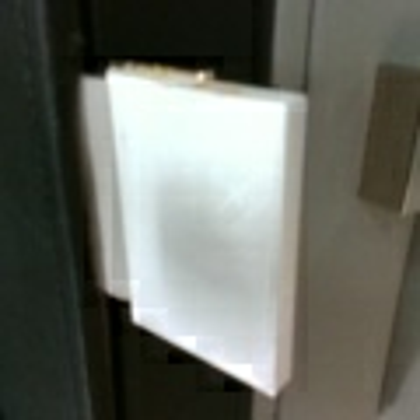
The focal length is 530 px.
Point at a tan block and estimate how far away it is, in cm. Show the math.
Pixel: (393, 141)
Opposite edges: (390, 64), (390, 208)
Apparent size = 208 − 64 = 144 px
True size ≈ 3.5 cm
Depth = focal length × true size ÷ apparent size = 530 × 3.5 ÷ 144 = 12.9 cm
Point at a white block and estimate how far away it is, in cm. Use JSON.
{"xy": [204, 229], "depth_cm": 7.5}
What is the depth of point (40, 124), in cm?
9.0
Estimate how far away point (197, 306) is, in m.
0.082
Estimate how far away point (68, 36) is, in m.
0.083
